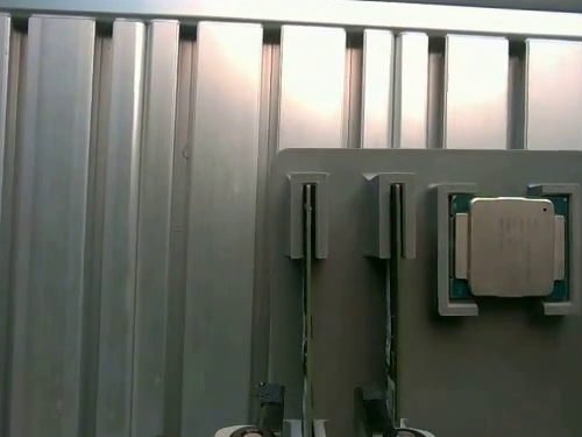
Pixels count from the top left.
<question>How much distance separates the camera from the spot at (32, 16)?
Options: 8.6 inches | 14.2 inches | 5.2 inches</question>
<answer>8.6 inches</answer>
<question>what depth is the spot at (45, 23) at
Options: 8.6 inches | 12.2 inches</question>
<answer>8.6 inches</answer>
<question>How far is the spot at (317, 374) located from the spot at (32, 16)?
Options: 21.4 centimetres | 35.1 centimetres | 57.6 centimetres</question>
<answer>21.4 centimetres</answer>
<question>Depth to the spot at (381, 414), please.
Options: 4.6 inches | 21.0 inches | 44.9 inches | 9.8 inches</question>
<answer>4.6 inches</answer>
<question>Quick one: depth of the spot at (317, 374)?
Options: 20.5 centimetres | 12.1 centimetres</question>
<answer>20.5 centimetres</answer>
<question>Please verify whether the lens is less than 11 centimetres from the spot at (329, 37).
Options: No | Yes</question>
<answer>No</answer>
